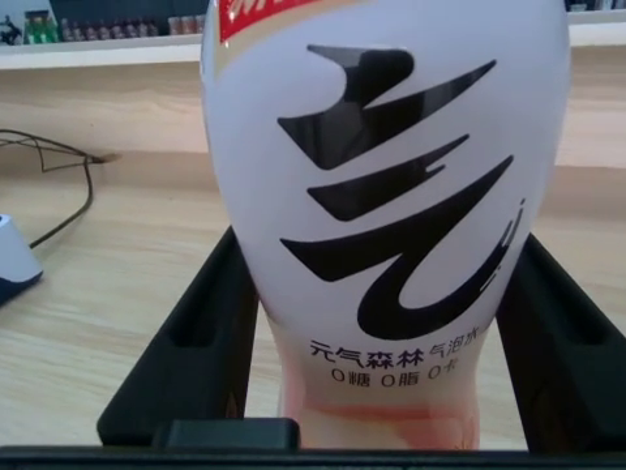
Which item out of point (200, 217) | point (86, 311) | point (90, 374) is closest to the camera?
point (90, 374)

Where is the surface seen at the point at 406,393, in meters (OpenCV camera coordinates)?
(0.021, 0.036, 0.094)

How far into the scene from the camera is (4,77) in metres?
0.743

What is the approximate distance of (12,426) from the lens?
0.279m

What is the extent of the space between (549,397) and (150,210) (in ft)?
1.672

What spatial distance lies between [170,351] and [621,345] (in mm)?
82

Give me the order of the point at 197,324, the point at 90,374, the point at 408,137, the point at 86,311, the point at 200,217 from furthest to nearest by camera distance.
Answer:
1. the point at 200,217
2. the point at 86,311
3. the point at 90,374
4. the point at 197,324
5. the point at 408,137

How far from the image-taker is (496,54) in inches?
2.32

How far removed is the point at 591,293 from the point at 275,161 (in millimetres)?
330

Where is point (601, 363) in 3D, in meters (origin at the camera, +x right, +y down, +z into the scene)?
(0.050, 0.022, 0.070)

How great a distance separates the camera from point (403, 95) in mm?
61

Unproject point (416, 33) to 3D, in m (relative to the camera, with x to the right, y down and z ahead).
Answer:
(0.014, -0.028, 0.057)

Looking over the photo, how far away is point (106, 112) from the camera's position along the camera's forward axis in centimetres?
71.1

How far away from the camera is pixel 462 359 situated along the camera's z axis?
0.093 metres

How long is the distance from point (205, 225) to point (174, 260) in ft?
0.221

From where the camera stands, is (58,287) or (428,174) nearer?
(428,174)

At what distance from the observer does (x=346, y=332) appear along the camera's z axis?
8.6 centimetres

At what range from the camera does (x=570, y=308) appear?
0.274 ft

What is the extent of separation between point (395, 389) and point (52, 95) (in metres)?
0.821

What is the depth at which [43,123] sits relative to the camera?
0.773m

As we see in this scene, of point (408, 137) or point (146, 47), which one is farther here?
point (146, 47)

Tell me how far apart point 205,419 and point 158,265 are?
0.373m
